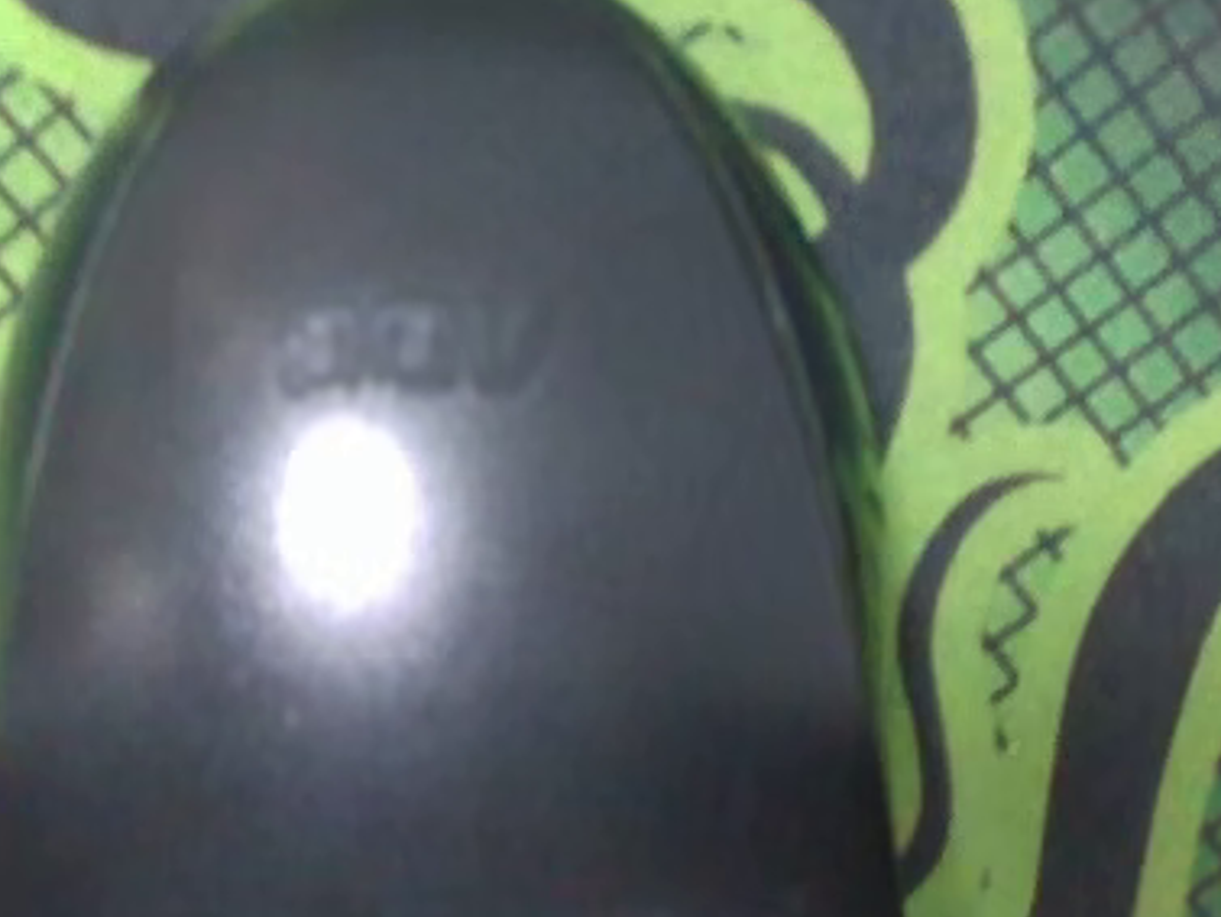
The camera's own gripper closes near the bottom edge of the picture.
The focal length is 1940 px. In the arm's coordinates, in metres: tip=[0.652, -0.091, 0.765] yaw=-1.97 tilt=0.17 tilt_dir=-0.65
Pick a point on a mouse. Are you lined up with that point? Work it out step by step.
Mouse: pixel (429, 594)
Going straight down, the gripper lands at: (516, 911)
Error right in the image ≈ -0.006 m
Error up in the image ≈ 0.024 m
Image right, in the arm's axes = (cos(yaw), sin(yaw)) = (cos(-1.97), sin(-1.97)) = (-0.389, -0.921)
Image up, in the arm's axes = (-sin(yaw), cos(yaw)) = (0.921, -0.389)
Move = error right * image right + error up * image up = -0.006 * (-0.389, -0.921) + 0.024 * (0.921, -0.389) = (0.024, -0.004) m
Target = tip + move = (0.652, -0.091) + (0.024, -0.004) = (0.676, -0.095) m
Length of the move = sqrt(0.024^2 + (-0.004)^2) = 0.024 m
Lined up (within 0.02 m)? 0.024 >= 0.02, so no
